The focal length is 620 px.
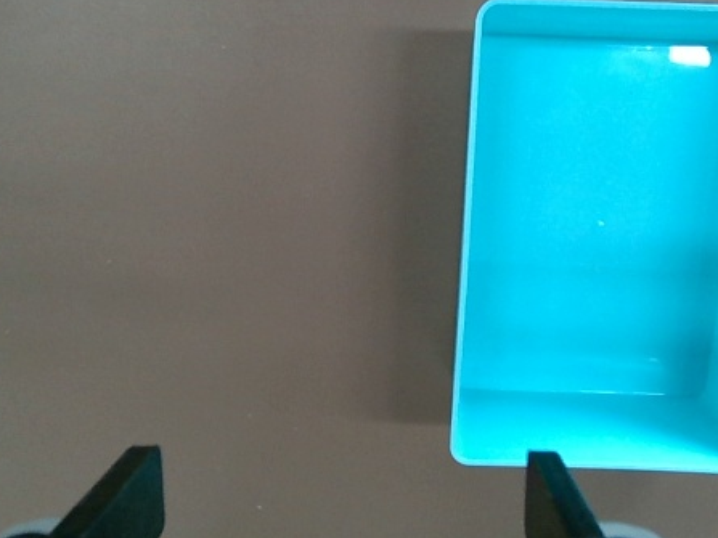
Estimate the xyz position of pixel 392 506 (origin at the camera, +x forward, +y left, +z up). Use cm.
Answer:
(58.3, -3.2, -21.9)

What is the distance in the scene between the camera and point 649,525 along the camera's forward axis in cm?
56.9

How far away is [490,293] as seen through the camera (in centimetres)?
51.8

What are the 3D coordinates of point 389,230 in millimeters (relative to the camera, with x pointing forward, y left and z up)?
(509, -25, 32)

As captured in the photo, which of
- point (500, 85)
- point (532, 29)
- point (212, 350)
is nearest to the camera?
point (532, 29)

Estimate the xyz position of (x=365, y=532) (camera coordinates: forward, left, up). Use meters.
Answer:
(0.593, -0.007, -0.246)

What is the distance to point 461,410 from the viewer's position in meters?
0.512

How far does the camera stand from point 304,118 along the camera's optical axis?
1.604ft

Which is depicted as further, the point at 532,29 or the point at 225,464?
the point at 225,464

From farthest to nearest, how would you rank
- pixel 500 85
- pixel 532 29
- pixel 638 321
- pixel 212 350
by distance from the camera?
pixel 212 350, pixel 638 321, pixel 500 85, pixel 532 29

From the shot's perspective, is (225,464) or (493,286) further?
(225,464)

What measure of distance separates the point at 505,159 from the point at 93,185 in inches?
13.20

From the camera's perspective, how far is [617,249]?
19.61 inches

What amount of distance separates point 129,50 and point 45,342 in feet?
0.868

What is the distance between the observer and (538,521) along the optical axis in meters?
0.135

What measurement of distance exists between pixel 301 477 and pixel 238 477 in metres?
0.058

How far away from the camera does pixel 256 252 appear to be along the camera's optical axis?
0.523 meters

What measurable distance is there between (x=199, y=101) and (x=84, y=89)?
0.305 ft

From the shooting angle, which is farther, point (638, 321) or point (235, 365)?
point (235, 365)

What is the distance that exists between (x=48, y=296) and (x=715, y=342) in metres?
0.568

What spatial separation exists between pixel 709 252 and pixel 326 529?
0.420 m

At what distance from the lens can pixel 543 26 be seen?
1.398 ft

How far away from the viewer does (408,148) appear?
0.489m
